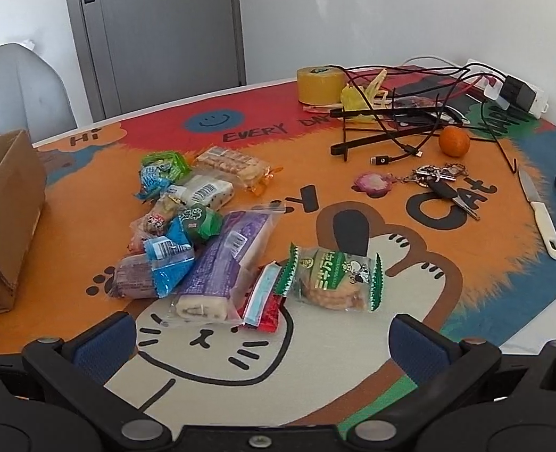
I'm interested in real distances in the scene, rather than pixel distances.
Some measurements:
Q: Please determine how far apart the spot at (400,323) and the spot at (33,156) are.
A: The spot at (400,323) and the spot at (33,156) sit about 16.8 in from each other.
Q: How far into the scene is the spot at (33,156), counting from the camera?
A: The spot at (33,156) appears at a camera distance of 15.2 in.
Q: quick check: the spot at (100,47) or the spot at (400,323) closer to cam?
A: Comparing the spot at (100,47) and the spot at (400,323), the smaller distance from the camera belongs to the spot at (400,323).
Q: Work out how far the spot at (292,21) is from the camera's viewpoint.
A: Seen from the camera, the spot at (292,21) lies at a depth of 54.7 in.
